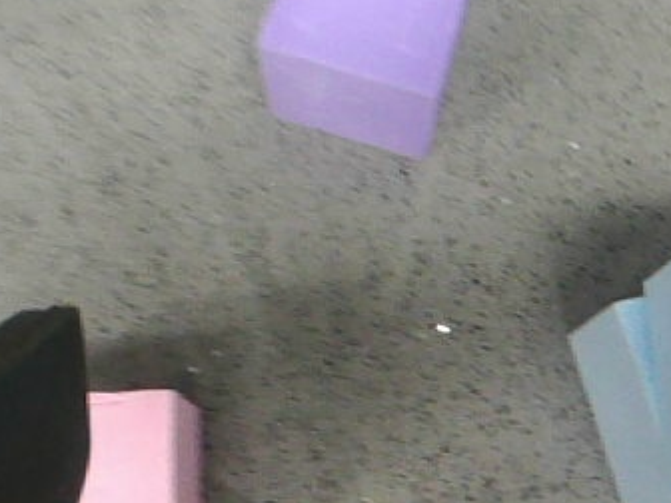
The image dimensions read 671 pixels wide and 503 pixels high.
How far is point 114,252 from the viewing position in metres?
0.35

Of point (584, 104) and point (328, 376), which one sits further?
point (584, 104)

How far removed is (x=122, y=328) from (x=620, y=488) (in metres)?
0.17

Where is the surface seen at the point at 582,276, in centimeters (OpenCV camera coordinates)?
(8.7, 0.9, 34.5)

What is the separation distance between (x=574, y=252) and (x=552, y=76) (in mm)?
69

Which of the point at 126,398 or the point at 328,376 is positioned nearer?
the point at 126,398

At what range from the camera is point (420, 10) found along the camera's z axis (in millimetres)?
304

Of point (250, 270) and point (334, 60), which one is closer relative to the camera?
point (334, 60)

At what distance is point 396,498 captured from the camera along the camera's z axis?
0.33m

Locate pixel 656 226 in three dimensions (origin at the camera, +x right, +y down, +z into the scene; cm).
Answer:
(11.6, -0.9, 35.0)

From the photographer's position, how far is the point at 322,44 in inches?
11.88

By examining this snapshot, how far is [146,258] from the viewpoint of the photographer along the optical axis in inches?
13.65

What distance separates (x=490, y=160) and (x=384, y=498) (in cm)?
12.2

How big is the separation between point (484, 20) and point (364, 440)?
16.3 cm

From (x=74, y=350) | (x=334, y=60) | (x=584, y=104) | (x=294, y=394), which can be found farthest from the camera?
(x=584, y=104)

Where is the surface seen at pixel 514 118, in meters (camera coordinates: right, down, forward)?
(0.067, -0.049, 0.360)

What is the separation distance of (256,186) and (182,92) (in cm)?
4.6

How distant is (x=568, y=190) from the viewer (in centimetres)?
35.3

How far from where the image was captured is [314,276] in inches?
13.59

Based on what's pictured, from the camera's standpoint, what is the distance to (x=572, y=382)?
33.6 cm

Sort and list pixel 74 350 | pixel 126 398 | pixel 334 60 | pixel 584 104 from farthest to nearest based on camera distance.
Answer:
pixel 584 104 → pixel 334 60 → pixel 126 398 → pixel 74 350

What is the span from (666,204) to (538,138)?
5.2cm

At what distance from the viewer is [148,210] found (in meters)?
0.35
